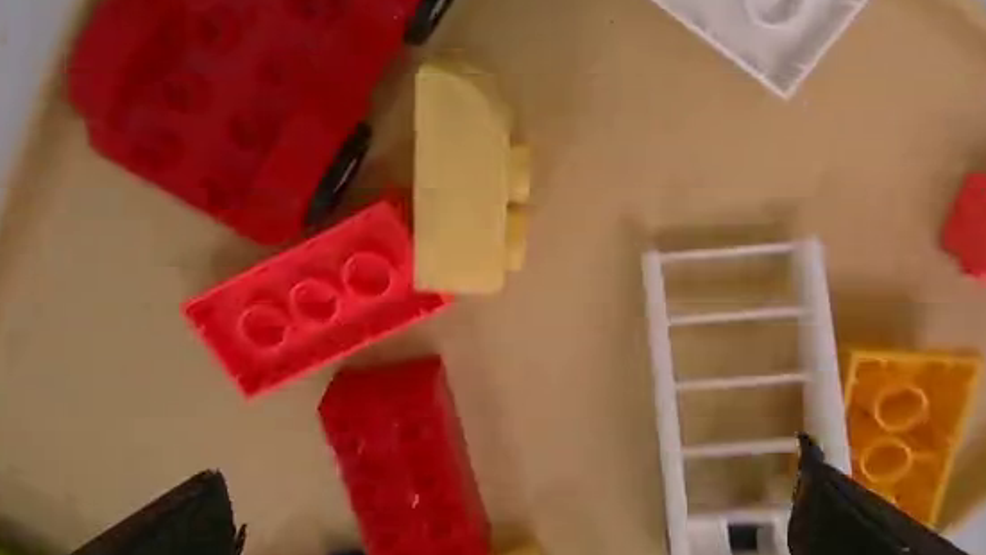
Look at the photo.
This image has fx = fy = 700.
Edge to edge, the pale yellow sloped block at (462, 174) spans 2.6 centimeters.
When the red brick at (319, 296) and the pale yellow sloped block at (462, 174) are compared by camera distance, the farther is the red brick.
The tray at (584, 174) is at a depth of 18.1 centimeters.
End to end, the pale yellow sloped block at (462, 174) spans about 5.0 centimeters.
